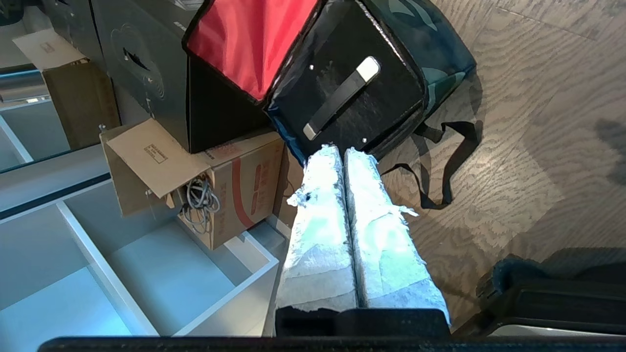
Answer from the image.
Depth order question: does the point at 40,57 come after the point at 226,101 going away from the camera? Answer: Yes.
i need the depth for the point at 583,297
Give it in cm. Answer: 33.2 cm.
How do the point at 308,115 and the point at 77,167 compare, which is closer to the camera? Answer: The point at 308,115.
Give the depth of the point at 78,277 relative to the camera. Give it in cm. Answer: 108.6 cm.
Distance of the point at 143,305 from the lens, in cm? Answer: 109.0 cm.
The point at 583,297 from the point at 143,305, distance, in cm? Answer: 119.9 cm.
